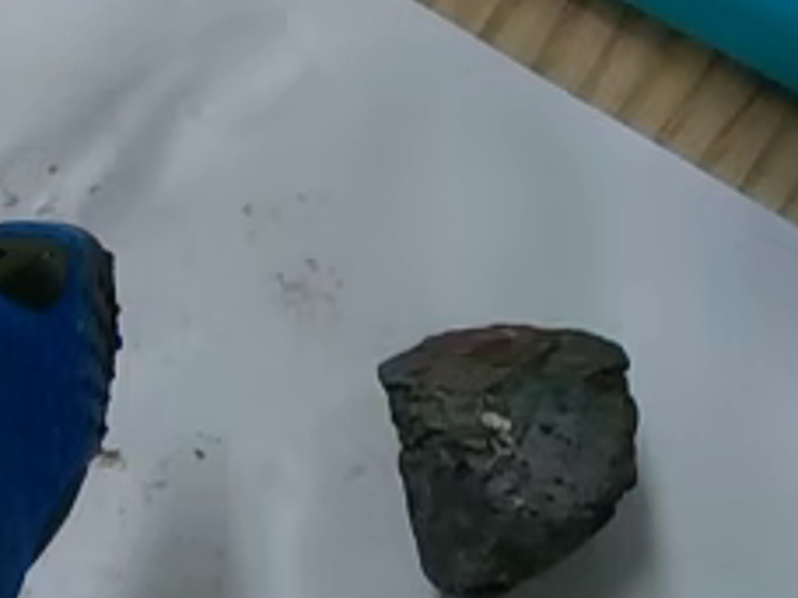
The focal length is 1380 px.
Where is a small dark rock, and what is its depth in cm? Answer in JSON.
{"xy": [516, 417], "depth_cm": 12.4}
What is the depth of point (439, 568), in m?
0.123
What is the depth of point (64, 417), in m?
0.110
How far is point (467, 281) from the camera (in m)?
0.145
